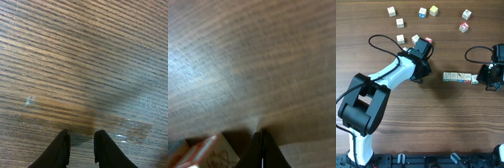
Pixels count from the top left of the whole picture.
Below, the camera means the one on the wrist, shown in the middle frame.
side offset the red-edged cube at x=206, y=151: Left by 32 mm
depth to the red-edged cube at x=206, y=151: 85 mm
